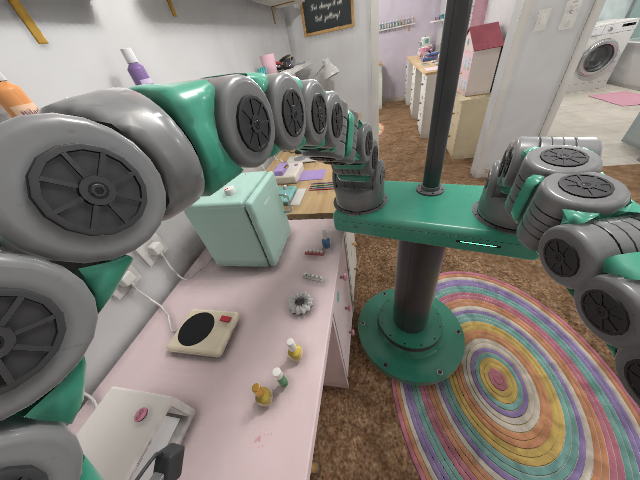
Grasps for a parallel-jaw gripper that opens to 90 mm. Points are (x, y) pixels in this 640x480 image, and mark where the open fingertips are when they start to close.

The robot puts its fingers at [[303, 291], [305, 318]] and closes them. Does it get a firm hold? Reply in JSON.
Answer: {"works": true}

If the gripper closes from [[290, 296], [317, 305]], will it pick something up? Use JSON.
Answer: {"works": true}

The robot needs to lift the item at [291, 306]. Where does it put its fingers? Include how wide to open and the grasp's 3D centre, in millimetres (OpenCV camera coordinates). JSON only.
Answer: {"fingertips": [[286, 303], [315, 309]], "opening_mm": 88, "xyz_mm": [-54, 184, 648]}

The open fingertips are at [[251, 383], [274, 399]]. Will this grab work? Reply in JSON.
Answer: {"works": true}

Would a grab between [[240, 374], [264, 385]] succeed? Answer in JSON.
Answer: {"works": false, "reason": "finger_hits_object"}

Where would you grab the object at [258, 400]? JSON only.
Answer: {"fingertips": [[254, 402], [269, 386]]}

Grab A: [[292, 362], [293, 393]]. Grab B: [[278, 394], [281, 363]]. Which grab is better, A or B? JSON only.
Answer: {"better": "B", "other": "misses"}

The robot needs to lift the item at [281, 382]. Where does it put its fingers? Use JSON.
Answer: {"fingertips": [[273, 385], [288, 371]]}

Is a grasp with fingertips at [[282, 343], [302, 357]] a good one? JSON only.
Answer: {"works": true}

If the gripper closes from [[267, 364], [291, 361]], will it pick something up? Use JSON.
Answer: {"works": false, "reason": "misses"}

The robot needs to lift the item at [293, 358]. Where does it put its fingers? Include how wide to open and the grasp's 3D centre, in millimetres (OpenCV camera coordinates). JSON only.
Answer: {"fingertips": [[282, 352], [305, 347]], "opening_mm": 53, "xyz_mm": [-59, 245, 522]}

